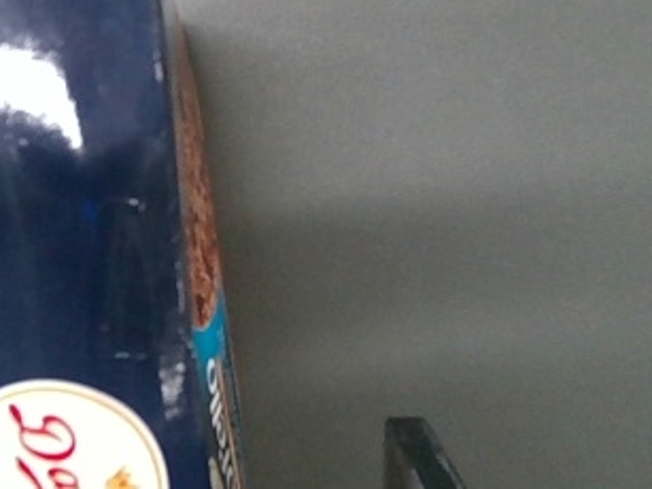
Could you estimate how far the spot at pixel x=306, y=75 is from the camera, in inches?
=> 8.7
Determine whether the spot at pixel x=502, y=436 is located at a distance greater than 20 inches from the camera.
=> no
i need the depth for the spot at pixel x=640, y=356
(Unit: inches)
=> 9.6
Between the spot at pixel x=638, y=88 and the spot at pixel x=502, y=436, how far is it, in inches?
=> 4.0
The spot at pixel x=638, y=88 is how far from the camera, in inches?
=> 9.2
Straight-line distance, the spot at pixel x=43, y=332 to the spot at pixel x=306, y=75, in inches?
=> 5.1
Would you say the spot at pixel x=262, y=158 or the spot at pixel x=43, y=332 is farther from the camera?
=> spot at pixel x=262, y=158
